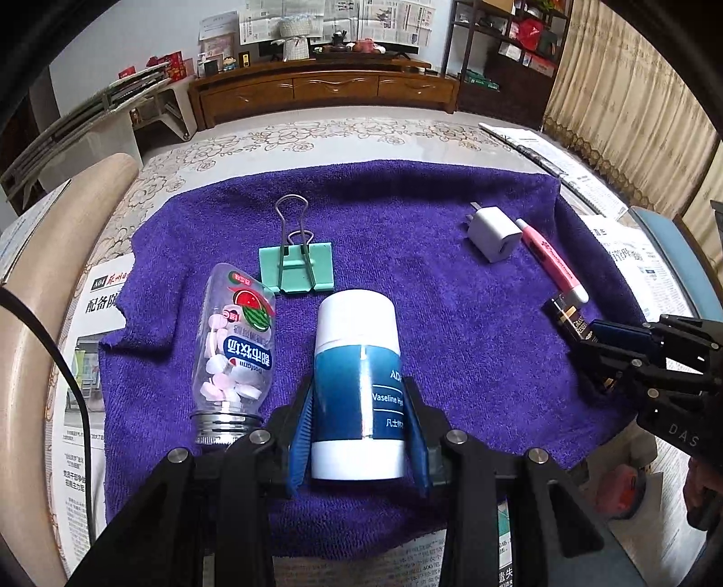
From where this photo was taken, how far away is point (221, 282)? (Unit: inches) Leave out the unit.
4.4
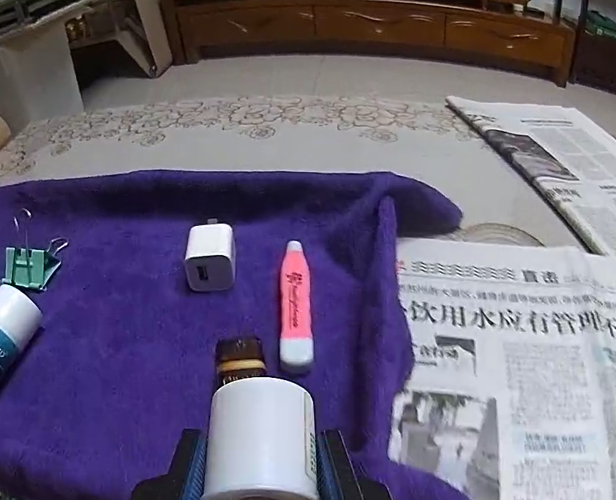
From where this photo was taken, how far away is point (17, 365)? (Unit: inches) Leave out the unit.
8.5
